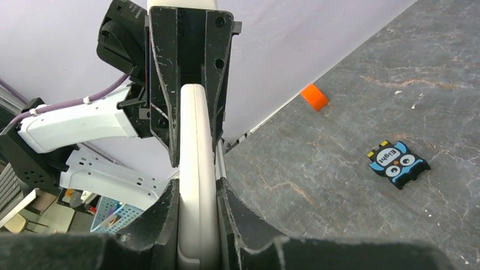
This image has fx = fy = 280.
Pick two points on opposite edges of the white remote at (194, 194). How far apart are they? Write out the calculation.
Actual span ≈ 1.5 cm
Endpoints: (180, 194), (215, 194)
Span in the image = 215 - 180 = 35 px
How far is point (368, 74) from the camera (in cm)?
54.7
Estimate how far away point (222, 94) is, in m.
0.220
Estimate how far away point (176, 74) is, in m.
0.207
